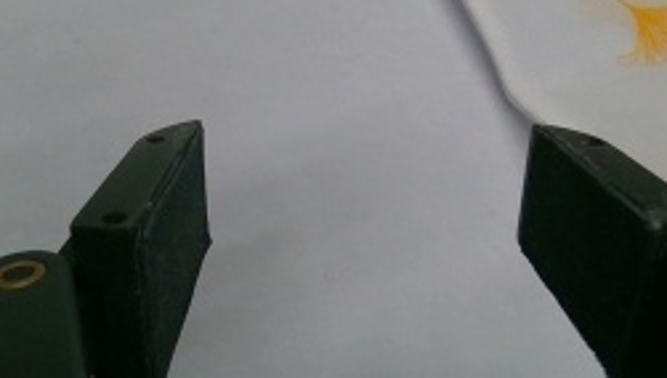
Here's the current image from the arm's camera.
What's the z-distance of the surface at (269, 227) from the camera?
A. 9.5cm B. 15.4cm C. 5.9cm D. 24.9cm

B. 15.4cm

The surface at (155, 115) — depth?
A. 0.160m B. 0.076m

A. 0.160m

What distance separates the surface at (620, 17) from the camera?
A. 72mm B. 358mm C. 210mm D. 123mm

C. 210mm

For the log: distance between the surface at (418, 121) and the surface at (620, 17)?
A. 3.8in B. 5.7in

A. 3.8in

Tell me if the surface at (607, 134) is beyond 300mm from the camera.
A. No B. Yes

A. No

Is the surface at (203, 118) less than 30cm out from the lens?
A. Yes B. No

A. Yes

